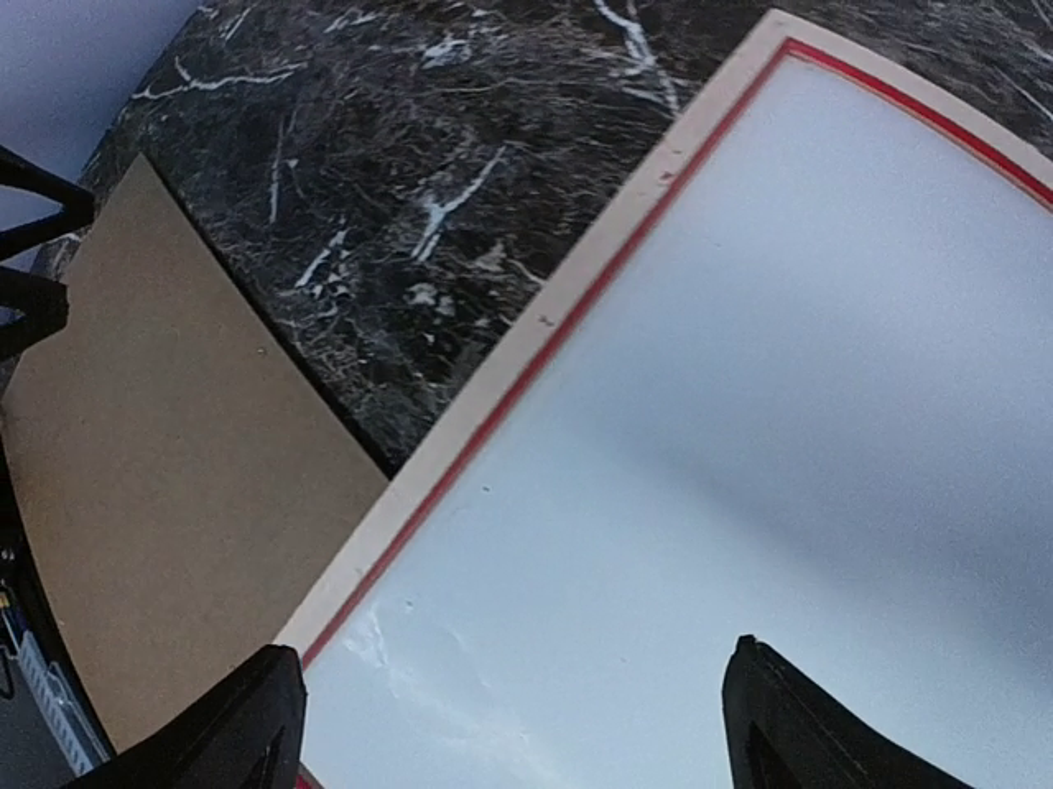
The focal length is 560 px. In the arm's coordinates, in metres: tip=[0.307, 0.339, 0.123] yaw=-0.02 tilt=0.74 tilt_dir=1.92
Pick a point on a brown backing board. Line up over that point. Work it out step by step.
Brown backing board: pixel (191, 485)
Where the gripper would land: (610, 603)
Error right in the image ≈ -0.225 m
Error up in the image ≈ 0.046 m
Image right, in the arm's axes = (cos(yaw), sin(yaw)) = (cos(-0.02), sin(-0.02)) = (1.000, -0.020)
Image up, in the arm's axes = (-sin(yaw), cos(yaw)) = (0.020, 1.000)
Move = error right × image right + error up × image up = -0.225 × (1.000, -0.020) + 0.046 × (0.020, 1.000) = (-0.224, 0.051) m
Goal = tip + move = (0.307, 0.339) + (-0.224, 0.051) = (0.083, 0.390) m
Distance to move = √((-0.224)² + 0.051²) = 0.230 m
Lined up before moving (within 0.02 m)? 0.230 ≥ 0.02, so no
